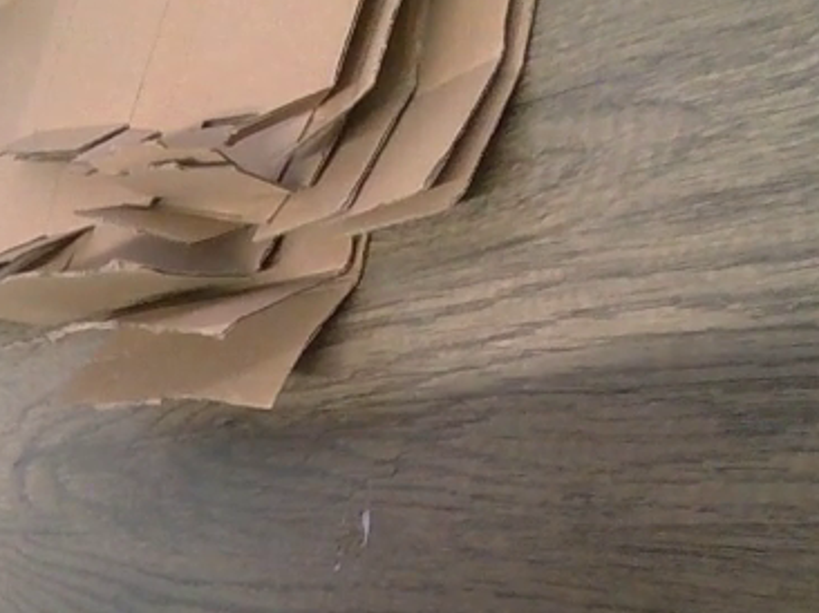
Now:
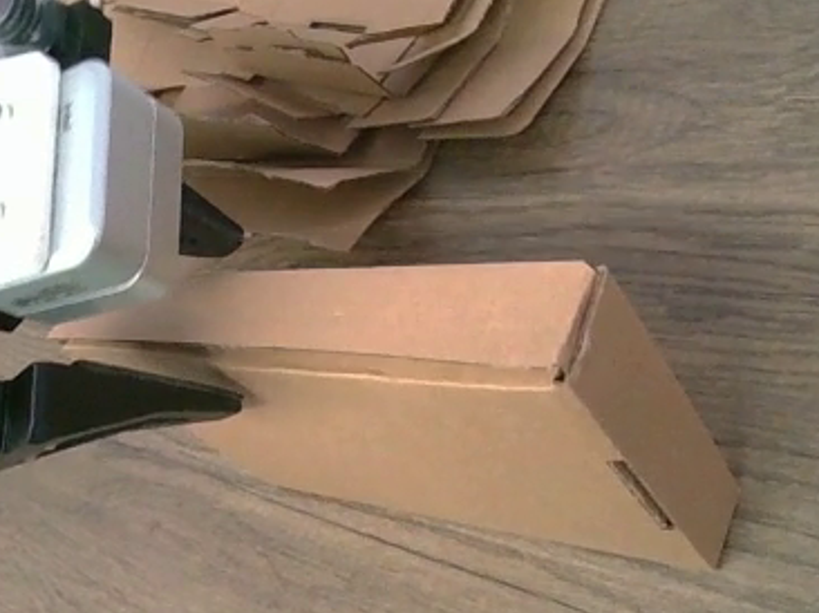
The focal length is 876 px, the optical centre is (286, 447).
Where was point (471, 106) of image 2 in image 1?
[390, 182]
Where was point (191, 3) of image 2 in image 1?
[82, 132]
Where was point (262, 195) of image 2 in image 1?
[160, 349]
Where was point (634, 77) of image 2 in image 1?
[596, 92]
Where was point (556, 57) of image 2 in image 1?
[485, 92]
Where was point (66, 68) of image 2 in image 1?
out of view
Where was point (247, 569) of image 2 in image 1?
out of view
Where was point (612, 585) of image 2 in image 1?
out of view
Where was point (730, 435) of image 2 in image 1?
out of view
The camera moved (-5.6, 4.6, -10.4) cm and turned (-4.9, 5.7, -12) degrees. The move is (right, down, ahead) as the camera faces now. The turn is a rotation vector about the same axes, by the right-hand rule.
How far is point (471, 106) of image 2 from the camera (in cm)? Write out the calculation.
Same point in image 1: (390, 182)
Lens distortion: small
With the camera's turn undone = (390, 182) rotated by (4.9, -5.7, 12) degrees = (366, 121)
Disparity in x = 366 - 471 = -105 px
Pixels from centre = 366 - 286 = 80 px
Depth = (focal length × move right - pixels from centre × move ahead) / disparity = (876 × (-5.6) - 80 × (-10.4)) / (-105) = (-4905.6 - (-832)) / (-105) = -4073.6 / (-105) = 38.8 cm
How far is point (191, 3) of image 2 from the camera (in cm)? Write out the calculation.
Same point in image 1: (82, 132)
Lens distortion: small
With the camera's turn undone = (82, 132) rotated by (4.9, -5.7, 12) degrees = (62, -12)
Disparity in x = 62 - 191 = -129 px
Pixels from centre = 62 - 286 = -224 px
Depth = (focal length × move right - pixels from centre × move ahead) / disparity = (876 × (-5.6) - (-224) × (-10.4)) / (-129) = (-4905.6 - 2329.6) / (-129) = -7235.2 / (-129) = 56.1 cm
